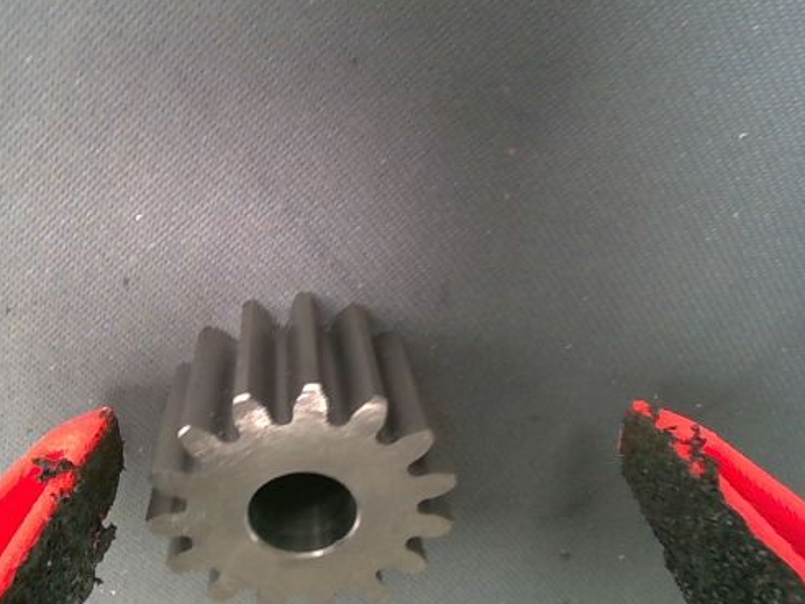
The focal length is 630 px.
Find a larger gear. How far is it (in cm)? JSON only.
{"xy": [297, 488], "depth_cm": 9.7}
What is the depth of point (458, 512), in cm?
12.4
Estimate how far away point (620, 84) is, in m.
0.091
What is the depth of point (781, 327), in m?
0.109
